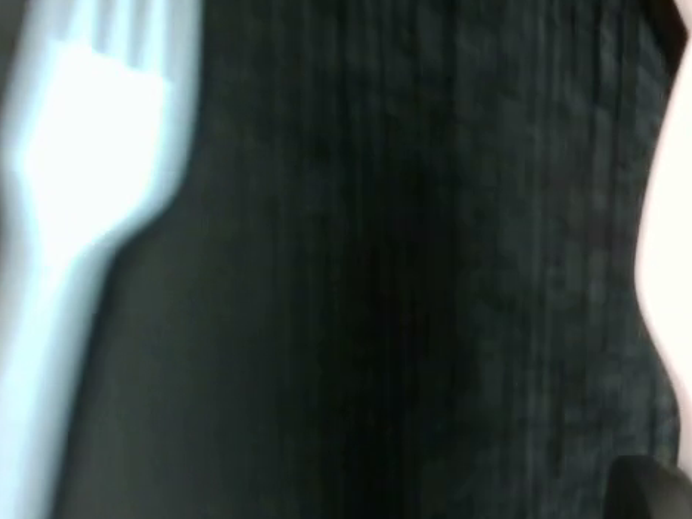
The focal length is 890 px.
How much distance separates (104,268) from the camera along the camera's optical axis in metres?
0.161

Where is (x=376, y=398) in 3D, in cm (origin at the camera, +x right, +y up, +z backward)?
(0.5, -2.5, -15.8)

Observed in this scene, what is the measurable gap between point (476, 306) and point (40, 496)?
0.278ft

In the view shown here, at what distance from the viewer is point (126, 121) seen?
161 millimetres

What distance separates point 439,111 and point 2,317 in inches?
3.36

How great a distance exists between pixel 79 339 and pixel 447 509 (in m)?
0.072

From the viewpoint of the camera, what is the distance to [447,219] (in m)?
0.157

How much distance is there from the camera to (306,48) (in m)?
0.158

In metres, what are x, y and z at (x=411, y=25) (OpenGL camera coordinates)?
(0.011, 0.040, -0.157)

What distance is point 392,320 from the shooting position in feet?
0.516

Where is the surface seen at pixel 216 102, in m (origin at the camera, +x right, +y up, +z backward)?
(-0.023, 0.027, -0.159)

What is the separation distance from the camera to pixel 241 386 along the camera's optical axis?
16.0cm

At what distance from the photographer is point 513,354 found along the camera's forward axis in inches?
6.14

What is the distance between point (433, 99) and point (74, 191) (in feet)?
0.213

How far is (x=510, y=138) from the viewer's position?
6.16 inches

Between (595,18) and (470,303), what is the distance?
0.053 m

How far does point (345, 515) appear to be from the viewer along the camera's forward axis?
158 mm
